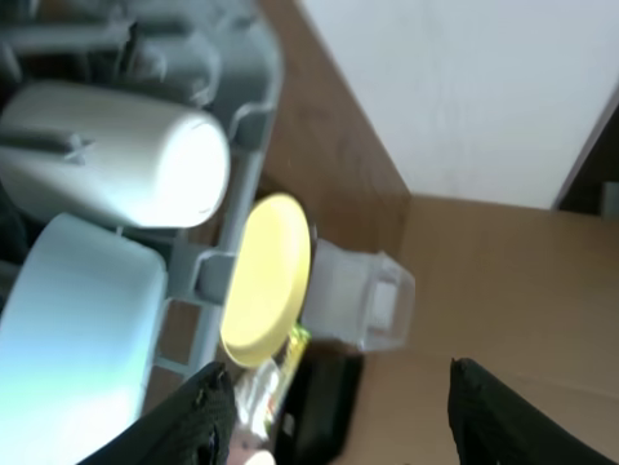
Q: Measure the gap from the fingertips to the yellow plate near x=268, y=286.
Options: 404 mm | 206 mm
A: 404 mm
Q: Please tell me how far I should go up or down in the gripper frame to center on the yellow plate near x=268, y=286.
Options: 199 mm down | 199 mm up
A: 199 mm down
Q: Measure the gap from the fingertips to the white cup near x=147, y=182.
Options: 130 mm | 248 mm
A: 130 mm
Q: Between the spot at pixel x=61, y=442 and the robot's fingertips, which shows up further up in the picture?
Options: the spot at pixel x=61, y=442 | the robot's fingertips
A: the robot's fingertips
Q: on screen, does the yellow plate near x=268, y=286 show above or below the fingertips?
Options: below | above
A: above
